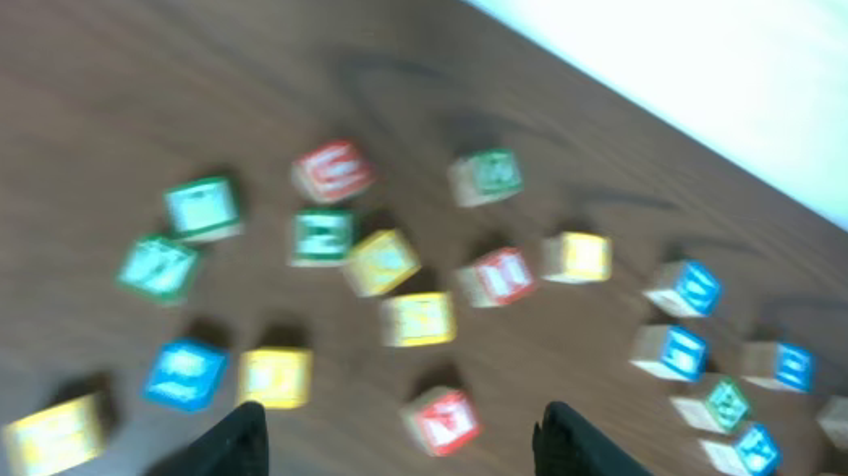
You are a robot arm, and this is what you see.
The axial distance from the jaws to the blue-framed cube at (185, 378) is 146 mm.
Measured sideways from the fingers, the position of the acorn cube at (683, 293) is 204 mm to the right.
To be level with the acorn cube at (683, 293), the gripper must still advance 251 mm.
Lining my fingers up with the pale-yellow-topped wooden cube at (418, 313) takes a sideways move of 12 mm to the right.
Looking down the gripper's axis, the fingertips are behind the pale-yellow-topped wooden cube at (418, 313) by 197 mm.
